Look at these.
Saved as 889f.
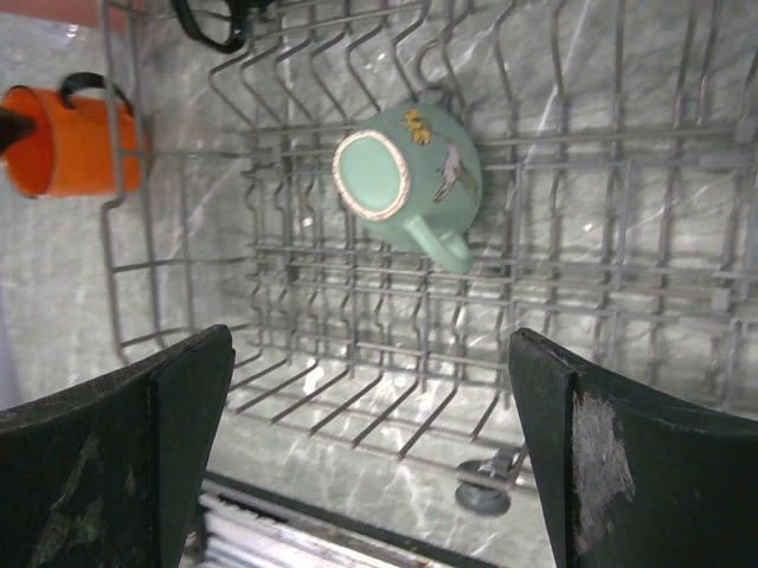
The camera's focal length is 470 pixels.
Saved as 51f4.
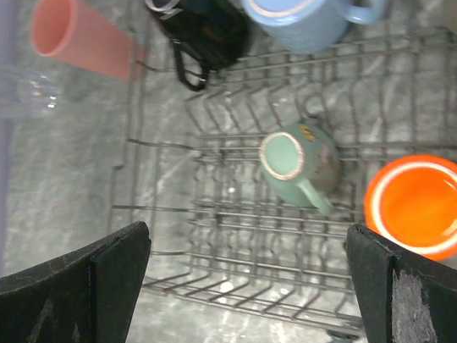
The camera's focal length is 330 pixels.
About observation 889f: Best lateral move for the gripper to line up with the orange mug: left.
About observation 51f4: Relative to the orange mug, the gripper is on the left.
